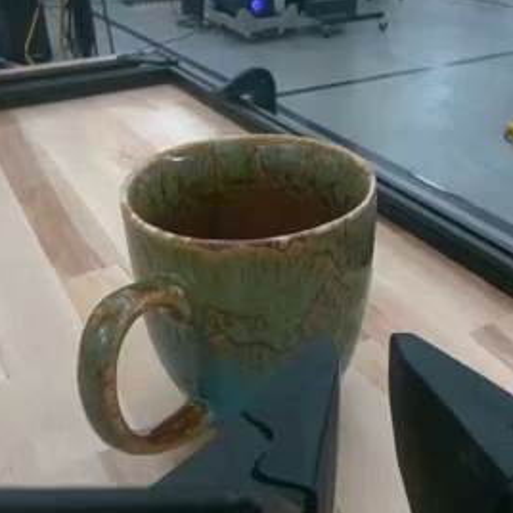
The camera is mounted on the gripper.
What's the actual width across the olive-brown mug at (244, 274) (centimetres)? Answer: 9.1 cm
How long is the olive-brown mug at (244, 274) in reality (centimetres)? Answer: 13.6 cm
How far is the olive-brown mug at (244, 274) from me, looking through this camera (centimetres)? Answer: 21.2 cm
